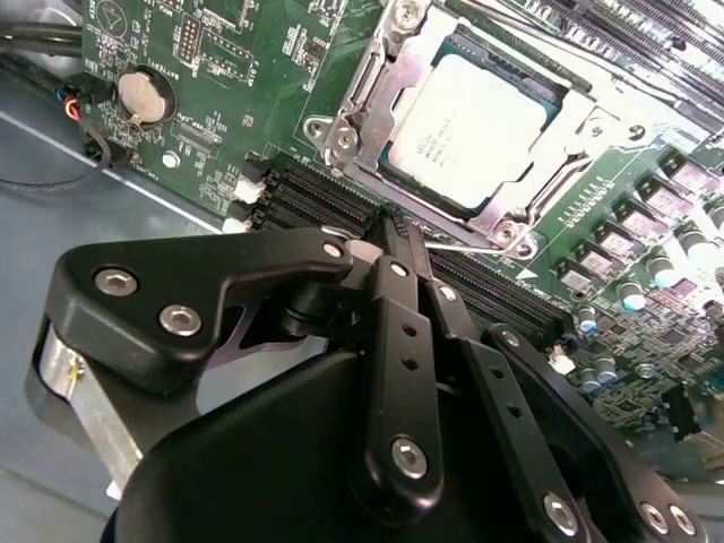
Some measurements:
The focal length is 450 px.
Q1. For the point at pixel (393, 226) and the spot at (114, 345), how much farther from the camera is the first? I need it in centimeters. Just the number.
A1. 8.7

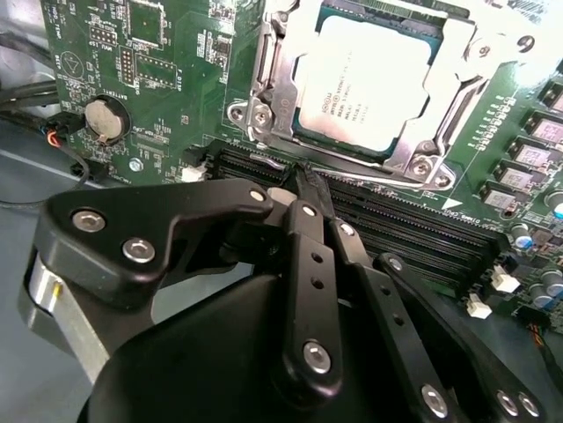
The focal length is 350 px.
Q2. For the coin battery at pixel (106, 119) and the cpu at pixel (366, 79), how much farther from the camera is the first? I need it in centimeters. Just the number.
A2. 4.4

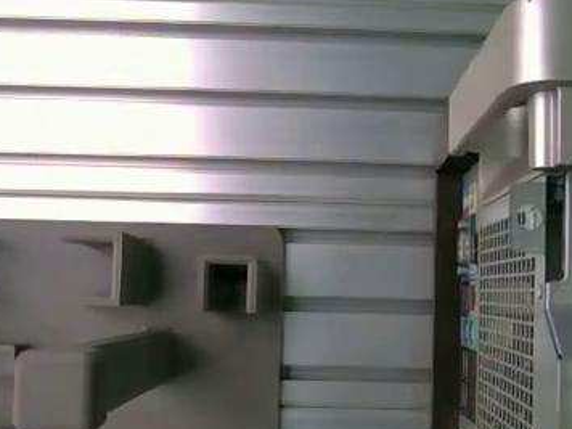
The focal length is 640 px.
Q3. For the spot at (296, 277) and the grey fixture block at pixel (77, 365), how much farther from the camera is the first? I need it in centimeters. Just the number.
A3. 14.4

